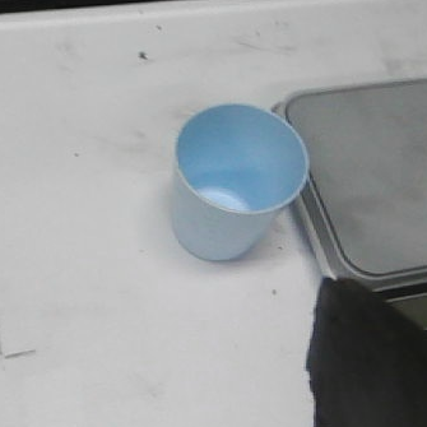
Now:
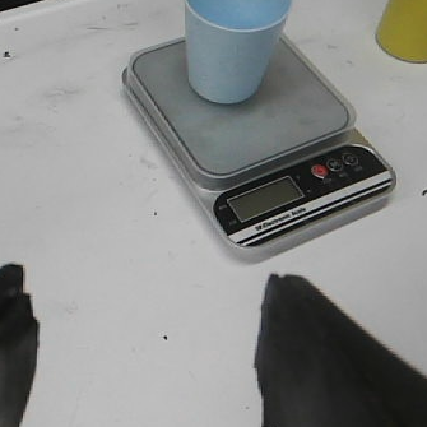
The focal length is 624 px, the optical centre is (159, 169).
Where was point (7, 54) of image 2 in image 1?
[143, 55]
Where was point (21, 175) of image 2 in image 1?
[131, 205]
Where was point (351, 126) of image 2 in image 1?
out of view
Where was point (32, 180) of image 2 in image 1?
[143, 214]
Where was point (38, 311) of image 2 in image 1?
[121, 380]
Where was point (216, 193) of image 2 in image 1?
hidden
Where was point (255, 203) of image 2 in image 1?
hidden
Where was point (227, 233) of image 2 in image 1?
hidden
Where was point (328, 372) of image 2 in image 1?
on the gripper
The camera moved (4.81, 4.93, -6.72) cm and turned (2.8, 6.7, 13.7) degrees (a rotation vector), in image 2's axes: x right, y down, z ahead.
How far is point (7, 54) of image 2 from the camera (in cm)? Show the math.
Same point in image 1: (143, 55)
Lens distortion: small
Corrected for the turn = (143, 55) rotated by (-2.8, -6.7, -13.7) degrees = (47, 101)
Shift in y = 101 - 54 = 47 px
Pixels from centre = 101 - 169 = -68 px
Depth = (focal length * move down - pixels from centre * move ahead) / shift = (624 * 4.93 - (-68) * (-6.72)) / 47 = (3076.32 - 456.96) / 47 = 2619.36 / 47 = 55.7 cm
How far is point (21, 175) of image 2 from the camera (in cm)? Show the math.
Same point in image 1: (131, 205)
Lens distortion: small
Corrected for the turn = (131, 205) rotated by (-2.8, -6.7, -13.7) degrees = (71, 251)
Shift in y = 251 - 175 = 76 px
Pixels from centre = 251 - 169 = 82 px
Depth = (focal length * move down - pixels from centre * move ahead) / shift = (624 * 4.93 - 82 * (-6.72)) / 76 = (3076.32 - (-551.04)) / 76 = 3627.36 / 76 = 47.7 cm
